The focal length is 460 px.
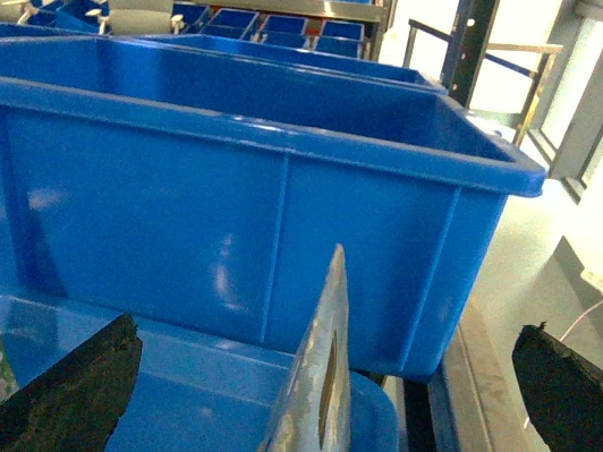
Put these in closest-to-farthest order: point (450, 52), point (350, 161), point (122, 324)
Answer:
1. point (122, 324)
2. point (350, 161)
3. point (450, 52)

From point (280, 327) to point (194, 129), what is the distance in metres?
0.14

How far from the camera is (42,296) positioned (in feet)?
1.09

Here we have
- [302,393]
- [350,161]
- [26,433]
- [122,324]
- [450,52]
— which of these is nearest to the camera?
[26,433]

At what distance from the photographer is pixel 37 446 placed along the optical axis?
0.07 meters

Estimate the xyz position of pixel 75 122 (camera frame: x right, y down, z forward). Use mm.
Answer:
(-137, -63, 272)

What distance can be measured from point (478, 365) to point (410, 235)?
140 mm

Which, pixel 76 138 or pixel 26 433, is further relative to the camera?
pixel 76 138

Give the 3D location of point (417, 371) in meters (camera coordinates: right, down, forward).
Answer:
(0.081, 0.101, 0.319)

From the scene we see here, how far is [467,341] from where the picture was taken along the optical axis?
14.52 inches

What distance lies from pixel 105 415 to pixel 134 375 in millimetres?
12

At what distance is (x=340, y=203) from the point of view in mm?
269

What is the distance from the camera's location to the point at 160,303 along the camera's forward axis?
1.054 ft

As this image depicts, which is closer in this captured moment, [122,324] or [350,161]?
[122,324]

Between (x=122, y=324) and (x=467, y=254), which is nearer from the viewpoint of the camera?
(x=122, y=324)

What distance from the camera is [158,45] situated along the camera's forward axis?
60.0cm

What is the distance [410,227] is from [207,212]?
0.406 feet

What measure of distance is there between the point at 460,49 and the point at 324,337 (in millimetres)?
651

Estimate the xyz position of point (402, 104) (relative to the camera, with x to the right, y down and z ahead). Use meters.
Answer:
(0.127, -0.152, 0.576)

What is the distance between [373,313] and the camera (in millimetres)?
300

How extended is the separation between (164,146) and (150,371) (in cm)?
15.7

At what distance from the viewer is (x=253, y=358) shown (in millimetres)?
305

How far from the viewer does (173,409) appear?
0.29 metres
